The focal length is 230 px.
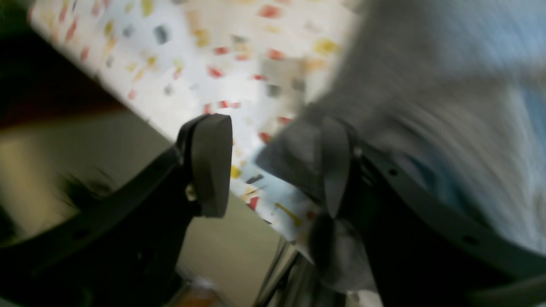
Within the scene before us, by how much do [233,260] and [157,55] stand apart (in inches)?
49.17

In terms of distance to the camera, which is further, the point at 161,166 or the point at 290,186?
the point at 290,186

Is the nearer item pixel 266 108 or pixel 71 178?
pixel 266 108

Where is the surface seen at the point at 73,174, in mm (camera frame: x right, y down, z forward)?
(-1500, 154, 1737)

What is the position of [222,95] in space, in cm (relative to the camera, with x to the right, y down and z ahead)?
(-4.2, -4.9, 19.6)

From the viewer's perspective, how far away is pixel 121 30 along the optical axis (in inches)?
8.25

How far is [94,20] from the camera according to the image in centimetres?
21.6

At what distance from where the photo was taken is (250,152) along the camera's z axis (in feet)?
0.666

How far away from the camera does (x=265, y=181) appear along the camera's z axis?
8.06 inches

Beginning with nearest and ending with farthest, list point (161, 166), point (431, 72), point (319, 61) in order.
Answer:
point (161, 166), point (431, 72), point (319, 61)

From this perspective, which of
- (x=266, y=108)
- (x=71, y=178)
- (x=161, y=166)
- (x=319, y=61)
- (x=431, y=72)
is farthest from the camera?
(x=71, y=178)

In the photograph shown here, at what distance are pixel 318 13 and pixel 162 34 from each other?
0.133 m

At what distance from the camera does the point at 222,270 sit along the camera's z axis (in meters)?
1.330

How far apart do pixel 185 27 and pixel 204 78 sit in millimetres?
40

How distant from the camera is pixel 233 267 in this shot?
1281 mm

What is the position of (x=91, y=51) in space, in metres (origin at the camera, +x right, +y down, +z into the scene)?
(-0.178, -0.100, 0.226)

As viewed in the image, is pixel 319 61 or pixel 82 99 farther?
pixel 82 99

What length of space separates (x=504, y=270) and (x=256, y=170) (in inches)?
6.83

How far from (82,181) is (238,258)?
137.3cm

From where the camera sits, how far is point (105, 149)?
1486 millimetres

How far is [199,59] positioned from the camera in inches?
7.56

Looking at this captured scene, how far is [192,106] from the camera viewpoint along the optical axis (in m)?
0.211
